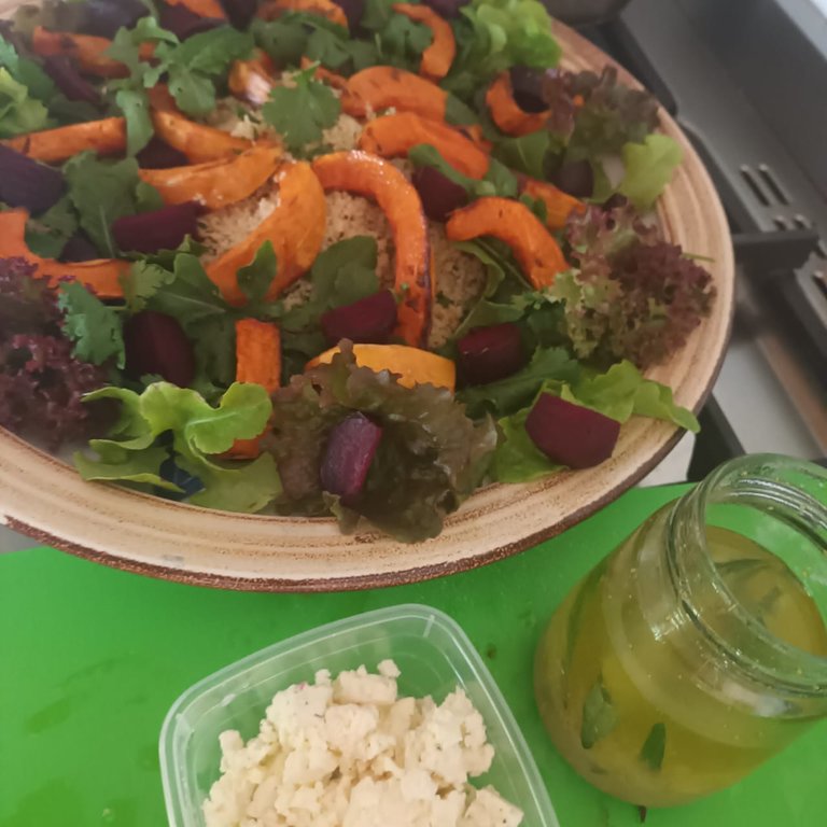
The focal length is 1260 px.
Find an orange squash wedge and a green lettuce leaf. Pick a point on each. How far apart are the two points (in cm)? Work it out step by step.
Orange squash wedge: pixel (402, 228), depth ≈ 56.0 cm
Green lettuce leaf: pixel (404, 452), depth ≈ 48.3 cm
Gap across the image ≈ 9.7 cm
Depth gap = 56.0 - 48.3 = 7.7 cm
Straight-line distance = √(gap across the image² + depth gap²) = √(9.7² + 7.7²) = 12.4 cm
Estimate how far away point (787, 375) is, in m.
0.658
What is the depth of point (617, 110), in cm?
62.7
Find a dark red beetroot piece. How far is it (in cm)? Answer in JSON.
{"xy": [349, 457], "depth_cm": 46.7}
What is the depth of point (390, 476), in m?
0.481
